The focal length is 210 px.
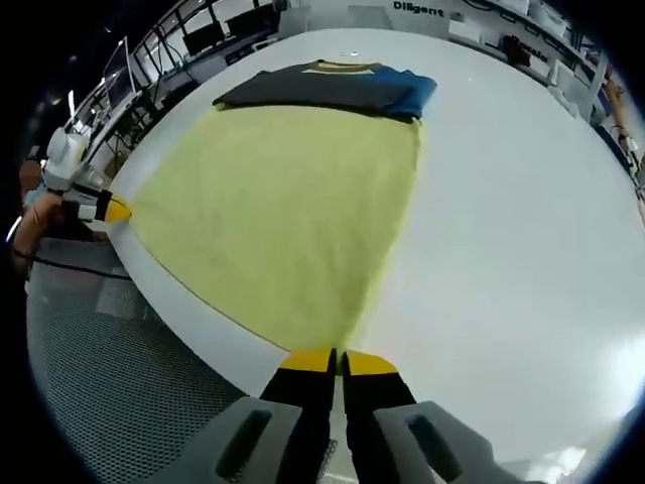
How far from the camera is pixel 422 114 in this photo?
0.197 m

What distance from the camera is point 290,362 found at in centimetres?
9.1

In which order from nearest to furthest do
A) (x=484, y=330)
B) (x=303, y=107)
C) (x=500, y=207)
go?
(x=484, y=330) < (x=500, y=207) < (x=303, y=107)

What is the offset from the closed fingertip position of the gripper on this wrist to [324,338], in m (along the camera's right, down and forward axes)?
(-0.017, -0.004, -0.007)

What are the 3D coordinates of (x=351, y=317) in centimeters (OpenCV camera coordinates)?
(1.0, 3.9, 12.6)

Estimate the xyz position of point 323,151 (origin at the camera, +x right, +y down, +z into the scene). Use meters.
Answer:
(-0.010, -0.094, 0.182)

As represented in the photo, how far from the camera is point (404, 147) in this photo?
175mm

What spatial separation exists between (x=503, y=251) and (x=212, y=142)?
1.128ft

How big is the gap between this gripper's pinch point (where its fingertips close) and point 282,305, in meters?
0.050

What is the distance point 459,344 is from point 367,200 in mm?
122

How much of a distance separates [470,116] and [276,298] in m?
0.309

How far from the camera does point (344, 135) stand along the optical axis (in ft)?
0.618

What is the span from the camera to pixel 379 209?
0.498 ft

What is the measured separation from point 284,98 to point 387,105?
0.469ft

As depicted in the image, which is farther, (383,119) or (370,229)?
(383,119)

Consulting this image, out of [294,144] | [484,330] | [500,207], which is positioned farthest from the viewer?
[294,144]

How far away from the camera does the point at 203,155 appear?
0.702 feet

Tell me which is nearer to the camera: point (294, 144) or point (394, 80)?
point (294, 144)

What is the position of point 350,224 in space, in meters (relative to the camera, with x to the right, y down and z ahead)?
(0.011, -0.020, 0.150)

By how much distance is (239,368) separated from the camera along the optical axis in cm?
12.0

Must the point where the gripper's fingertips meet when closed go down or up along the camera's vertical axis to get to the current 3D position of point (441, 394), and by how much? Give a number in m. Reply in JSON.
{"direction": "down", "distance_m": 0.034}

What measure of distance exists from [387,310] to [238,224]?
0.133 metres

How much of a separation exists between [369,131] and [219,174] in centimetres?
16.3

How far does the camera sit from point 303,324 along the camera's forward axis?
0.127m

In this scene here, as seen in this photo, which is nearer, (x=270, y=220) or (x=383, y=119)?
(x=270, y=220)

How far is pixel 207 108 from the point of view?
0.293 m

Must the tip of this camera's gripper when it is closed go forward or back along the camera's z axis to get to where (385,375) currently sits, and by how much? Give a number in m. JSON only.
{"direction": "back", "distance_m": 0.047}
